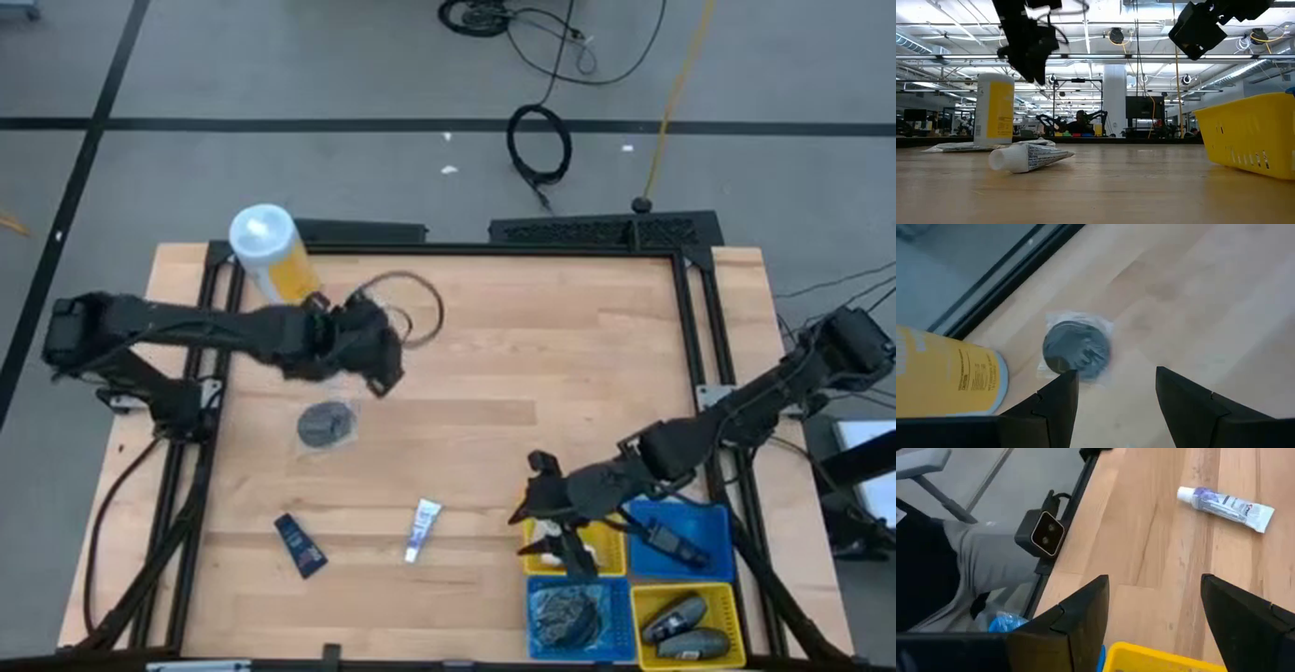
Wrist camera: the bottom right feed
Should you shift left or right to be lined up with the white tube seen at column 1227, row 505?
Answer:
right
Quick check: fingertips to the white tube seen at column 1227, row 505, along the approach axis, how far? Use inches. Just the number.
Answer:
6
